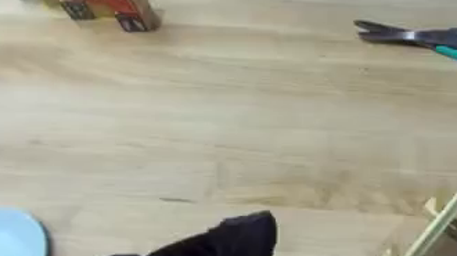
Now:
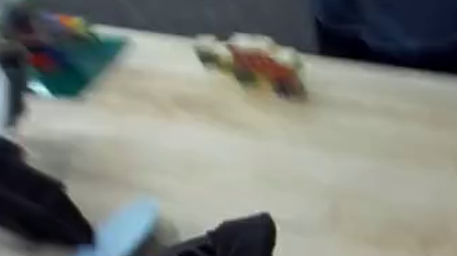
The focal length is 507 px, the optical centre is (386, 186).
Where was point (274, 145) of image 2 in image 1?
[137, 100]
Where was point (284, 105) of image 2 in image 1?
[138, 44]
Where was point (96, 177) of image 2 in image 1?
out of view
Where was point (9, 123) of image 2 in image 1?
out of view
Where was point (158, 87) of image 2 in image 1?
out of view
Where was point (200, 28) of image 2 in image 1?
out of view
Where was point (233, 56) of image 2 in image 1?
out of view
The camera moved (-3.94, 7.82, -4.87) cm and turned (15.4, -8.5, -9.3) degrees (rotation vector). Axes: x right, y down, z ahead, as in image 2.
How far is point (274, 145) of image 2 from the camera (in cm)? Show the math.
In image 1: (137, 100)
Lens distortion: small
With the camera's turn undone = (137, 100) rotated by (-15.4, 8.5, 9.3) degrees = (233, 207)
Disparity in y = 207 - 145 = 62 px
Pixels from centre = 207 - 186 = 21 px
Depth = (focal length * move down - pixels from centre * move ahead) / disparity = (507 * 7.82 - 21 * (-4.87)) / 62 = (3964.74 - (-102.27)) / 62 = 4067.01 / 62 = 65.6 cm
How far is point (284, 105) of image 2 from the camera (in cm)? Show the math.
In image 1: (138, 44)
Lens distortion: small
With the camera's turn undone = (138, 44) rotated by (-15.4, 8.5, 9.3) degrees = (247, 159)
Disparity in y = 159 - 105 = 54 px
Pixels from centre = 159 - 186 = -27 px
Depth = (focal length * move down - pixels from centre * move ahead) / disparity = (507 * 7.82 - (-27) * (-4.87)) / 54 = (3964.74 - 131.49) / 54 = 3833.25 / 54 = 71.0 cm
